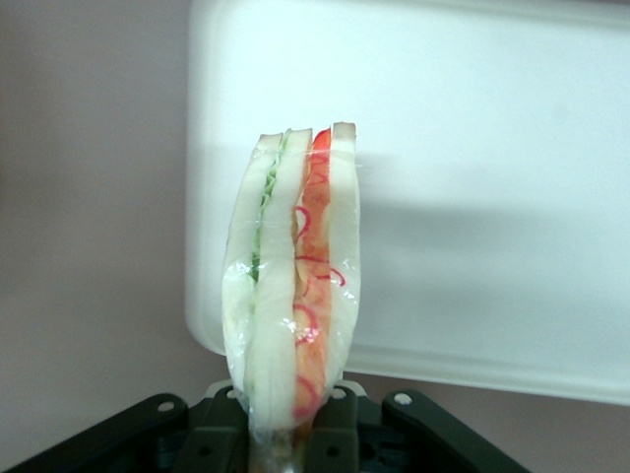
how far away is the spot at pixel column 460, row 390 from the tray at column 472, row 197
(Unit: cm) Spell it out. Sixteen centimetres
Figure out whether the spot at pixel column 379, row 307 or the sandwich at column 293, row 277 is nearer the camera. The sandwich at column 293, row 277
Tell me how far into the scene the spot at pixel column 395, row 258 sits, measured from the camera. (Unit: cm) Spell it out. Twenty-eight centimetres
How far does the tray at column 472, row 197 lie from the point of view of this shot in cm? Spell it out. Twenty-seven centimetres
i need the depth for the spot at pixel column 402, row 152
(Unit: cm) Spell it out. Twenty-six centimetres
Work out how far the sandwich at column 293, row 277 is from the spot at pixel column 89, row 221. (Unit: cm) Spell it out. Twenty-three centimetres
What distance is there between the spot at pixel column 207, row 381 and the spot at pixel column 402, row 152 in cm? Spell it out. Twenty-four centimetres
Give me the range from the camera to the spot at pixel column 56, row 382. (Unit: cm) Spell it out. Thirty-three centimetres
